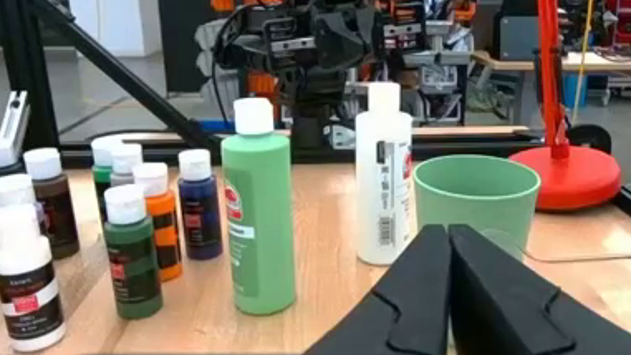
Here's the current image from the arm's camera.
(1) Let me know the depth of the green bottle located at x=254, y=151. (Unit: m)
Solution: 0.376 m.
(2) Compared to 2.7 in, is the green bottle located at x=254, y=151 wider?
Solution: Nope.
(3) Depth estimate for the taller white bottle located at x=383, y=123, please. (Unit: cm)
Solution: 45.1 cm.
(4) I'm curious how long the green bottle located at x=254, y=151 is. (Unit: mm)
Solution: 165 mm.
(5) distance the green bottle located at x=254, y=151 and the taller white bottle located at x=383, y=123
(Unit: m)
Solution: 0.119 m.
